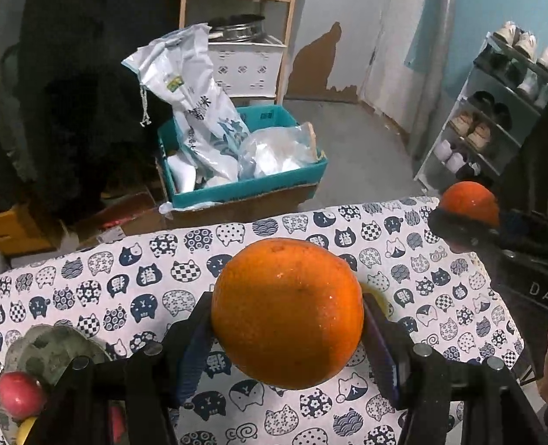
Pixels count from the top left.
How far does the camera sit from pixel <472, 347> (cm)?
32.3 cm
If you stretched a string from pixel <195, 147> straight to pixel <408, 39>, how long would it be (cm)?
160.1 cm
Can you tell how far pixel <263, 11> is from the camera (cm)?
73.6 cm
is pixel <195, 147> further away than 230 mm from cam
yes
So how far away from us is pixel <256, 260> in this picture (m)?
0.098 m
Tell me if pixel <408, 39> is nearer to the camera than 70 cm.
no
